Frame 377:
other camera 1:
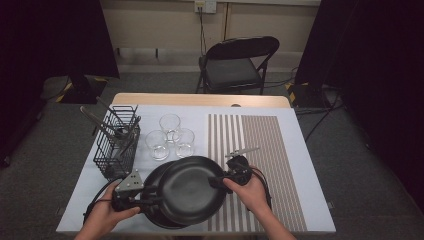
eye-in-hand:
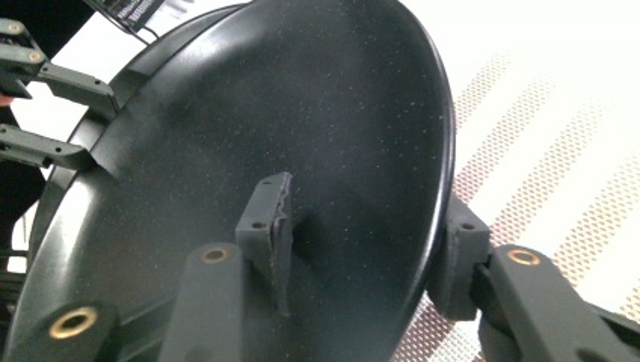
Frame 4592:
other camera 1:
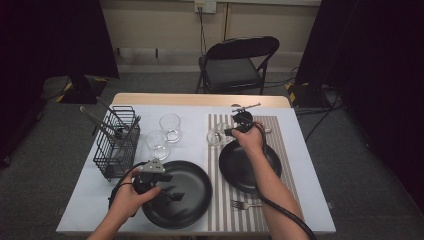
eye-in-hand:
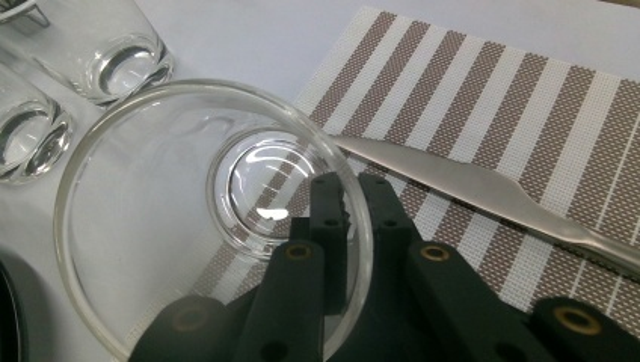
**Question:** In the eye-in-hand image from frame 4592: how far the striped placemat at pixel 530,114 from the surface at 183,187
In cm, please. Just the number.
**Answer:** 18.2

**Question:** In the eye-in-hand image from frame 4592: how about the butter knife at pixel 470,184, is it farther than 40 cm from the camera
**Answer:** no

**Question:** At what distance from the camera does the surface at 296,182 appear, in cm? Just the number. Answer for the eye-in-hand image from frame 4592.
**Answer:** 16.2

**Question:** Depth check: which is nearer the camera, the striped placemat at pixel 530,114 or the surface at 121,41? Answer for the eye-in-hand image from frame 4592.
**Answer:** striped placemat at pixel 530,114

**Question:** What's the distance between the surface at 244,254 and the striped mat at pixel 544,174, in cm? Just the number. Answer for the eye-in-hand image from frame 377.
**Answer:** 12.5

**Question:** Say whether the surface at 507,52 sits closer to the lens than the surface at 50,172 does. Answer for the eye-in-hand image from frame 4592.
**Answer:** yes

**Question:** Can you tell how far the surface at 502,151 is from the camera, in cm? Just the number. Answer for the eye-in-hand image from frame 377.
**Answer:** 14.3

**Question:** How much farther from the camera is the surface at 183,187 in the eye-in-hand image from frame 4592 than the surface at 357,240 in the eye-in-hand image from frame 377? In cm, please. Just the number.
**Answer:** 7.6

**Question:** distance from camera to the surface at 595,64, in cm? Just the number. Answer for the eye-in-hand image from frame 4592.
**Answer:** 17.0

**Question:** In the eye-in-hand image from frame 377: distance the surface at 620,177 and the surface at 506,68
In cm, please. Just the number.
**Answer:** 6.6

